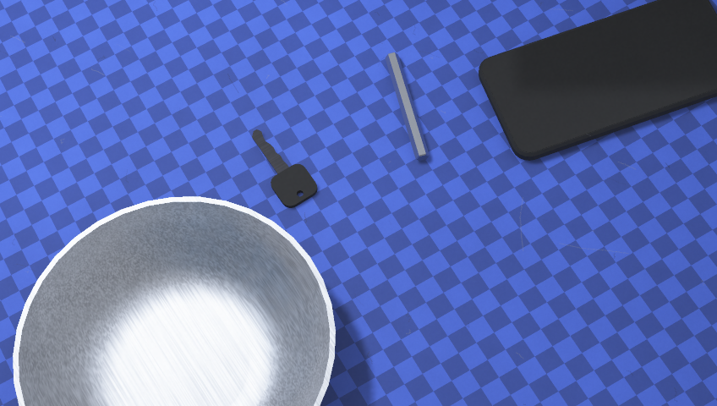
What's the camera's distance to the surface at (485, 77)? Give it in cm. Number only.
78.5
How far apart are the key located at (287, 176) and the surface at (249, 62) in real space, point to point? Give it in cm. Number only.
8.6
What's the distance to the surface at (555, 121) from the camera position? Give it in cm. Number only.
77.0
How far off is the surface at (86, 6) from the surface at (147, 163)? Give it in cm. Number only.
12.5
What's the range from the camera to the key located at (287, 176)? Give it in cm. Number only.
77.1
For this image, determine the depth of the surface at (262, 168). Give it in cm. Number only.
77.7
